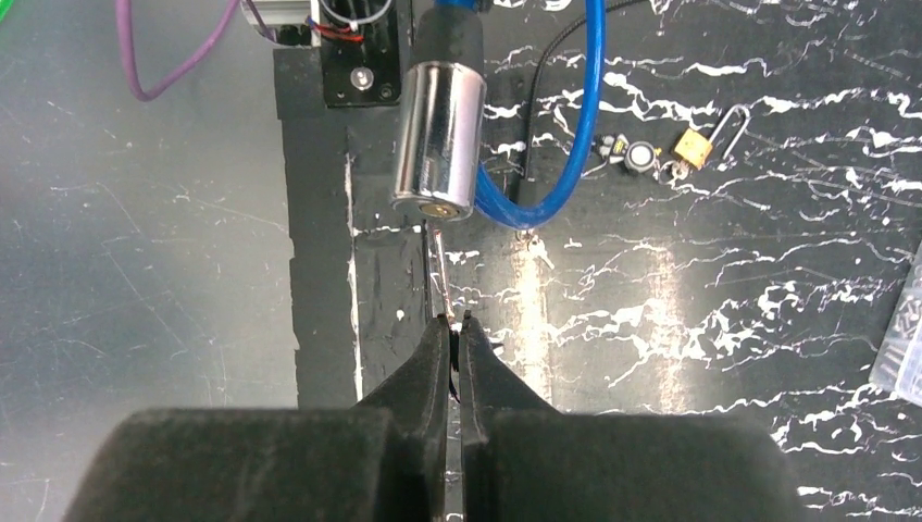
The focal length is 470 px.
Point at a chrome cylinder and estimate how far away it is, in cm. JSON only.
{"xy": [443, 100], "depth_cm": 12.9}
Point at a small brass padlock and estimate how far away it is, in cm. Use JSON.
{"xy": [693, 149], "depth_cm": 43.1}
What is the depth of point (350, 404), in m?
0.42
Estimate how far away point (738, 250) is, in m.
0.44
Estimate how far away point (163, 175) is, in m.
0.41
